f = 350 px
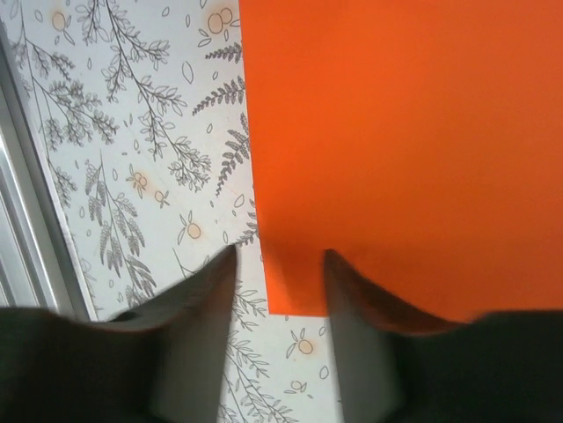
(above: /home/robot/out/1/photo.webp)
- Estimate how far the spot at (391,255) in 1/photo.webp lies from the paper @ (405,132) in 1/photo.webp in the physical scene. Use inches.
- ~2 inches
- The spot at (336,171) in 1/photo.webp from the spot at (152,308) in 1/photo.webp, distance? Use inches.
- Somewhere around 4 inches.
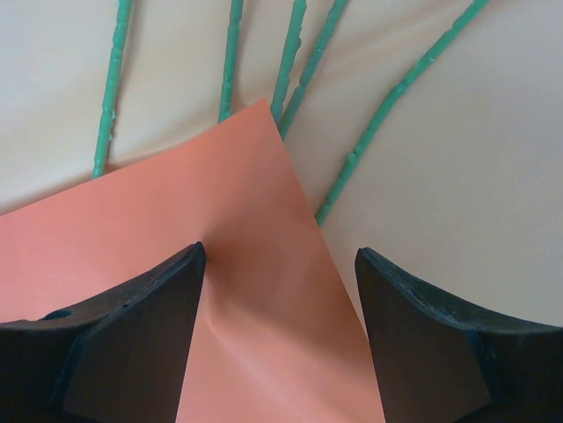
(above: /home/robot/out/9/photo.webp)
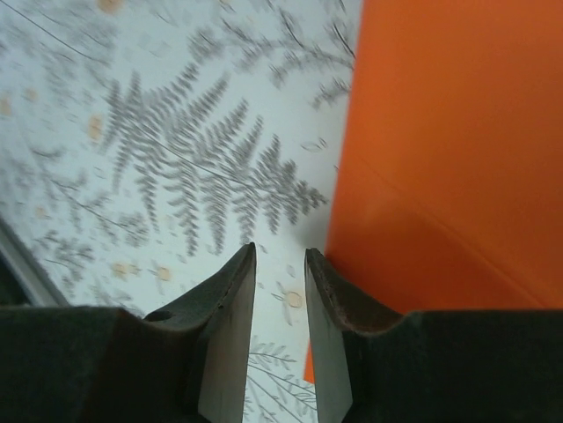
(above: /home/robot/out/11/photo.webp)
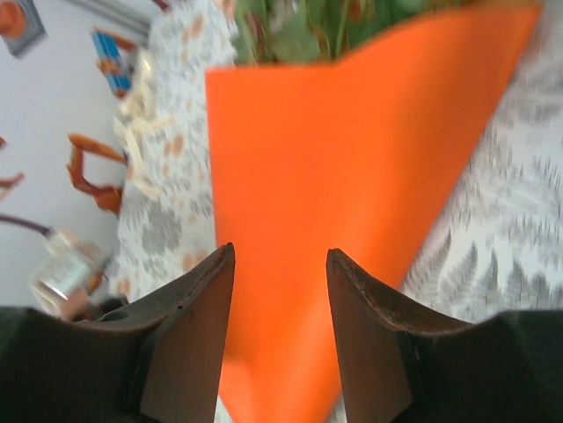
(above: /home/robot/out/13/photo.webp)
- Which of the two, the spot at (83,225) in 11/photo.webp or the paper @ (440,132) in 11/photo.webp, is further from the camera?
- The spot at (83,225) in 11/photo.webp sits farther back.
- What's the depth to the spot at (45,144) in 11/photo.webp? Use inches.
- The spot at (45,144) in 11/photo.webp sits about 10 inches away.
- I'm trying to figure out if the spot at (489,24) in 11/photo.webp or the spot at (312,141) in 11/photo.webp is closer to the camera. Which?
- The spot at (489,24) in 11/photo.webp is nearer the lens.
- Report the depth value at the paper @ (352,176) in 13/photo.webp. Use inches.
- The paper @ (352,176) in 13/photo.webp sits about 10 inches away.
